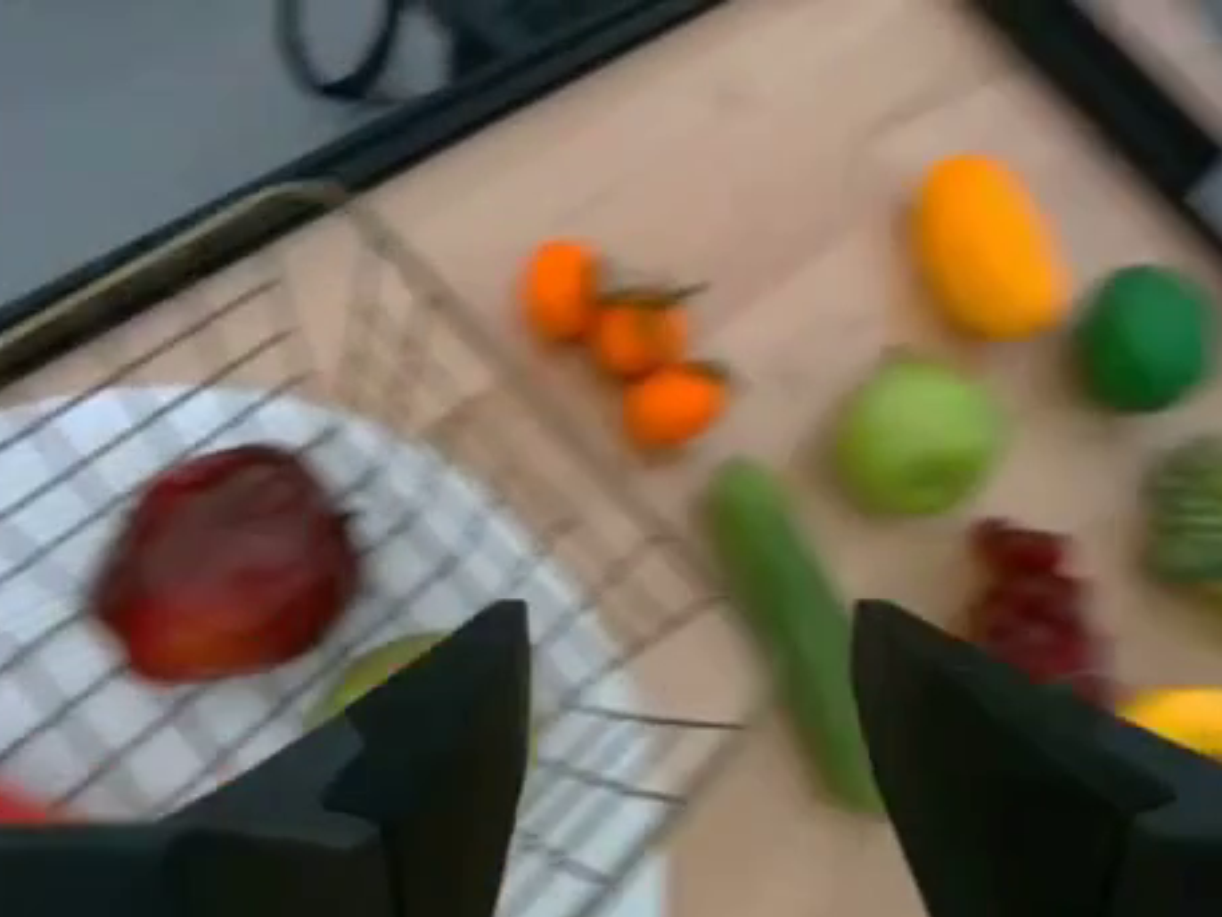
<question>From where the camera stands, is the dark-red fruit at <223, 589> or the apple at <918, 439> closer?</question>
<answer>The closer one is the dark-red fruit.</answer>
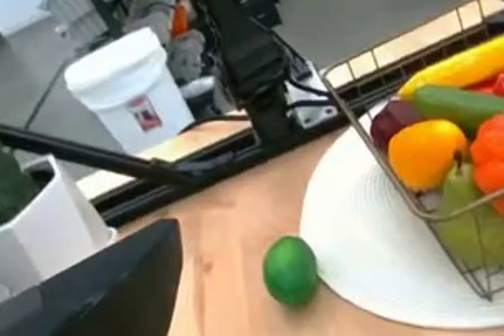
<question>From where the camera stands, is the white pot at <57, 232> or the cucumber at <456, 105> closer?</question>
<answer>The closer one is the cucumber.</answer>
